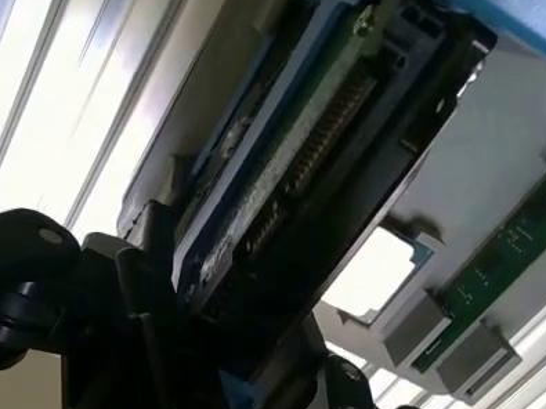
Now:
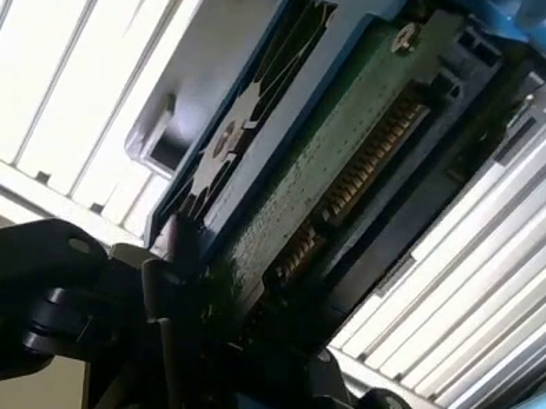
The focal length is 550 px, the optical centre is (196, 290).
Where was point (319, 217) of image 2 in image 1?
moved
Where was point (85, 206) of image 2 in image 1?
hidden
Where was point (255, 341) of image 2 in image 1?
moved
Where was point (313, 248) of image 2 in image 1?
moved
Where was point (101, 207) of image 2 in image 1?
hidden
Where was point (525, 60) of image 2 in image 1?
on the gripper
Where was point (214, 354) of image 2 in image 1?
on the gripper
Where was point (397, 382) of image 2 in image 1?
out of view
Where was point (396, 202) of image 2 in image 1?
moved
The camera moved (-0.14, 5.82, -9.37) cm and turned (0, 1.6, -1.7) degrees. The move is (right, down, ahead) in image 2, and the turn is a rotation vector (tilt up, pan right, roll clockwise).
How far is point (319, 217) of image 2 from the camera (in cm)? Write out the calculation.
Match in image 1: it moved, so can't triangulate
Depth ≈ 10.7 cm
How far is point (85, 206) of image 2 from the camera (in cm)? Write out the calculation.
Match in image 1: hidden, so can't triangulate
Depth ≈ 37.1 cm
